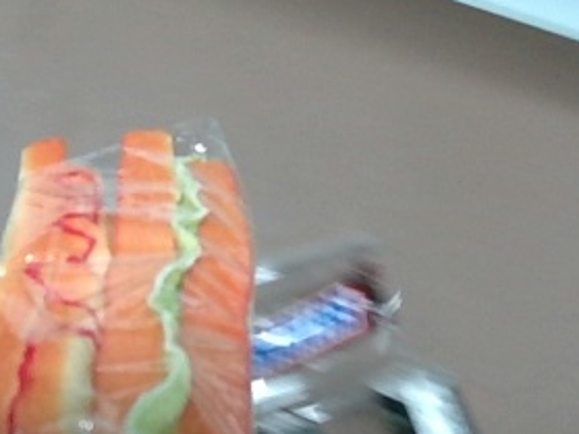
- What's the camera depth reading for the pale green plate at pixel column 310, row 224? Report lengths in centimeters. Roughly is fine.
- no pale green plate visible
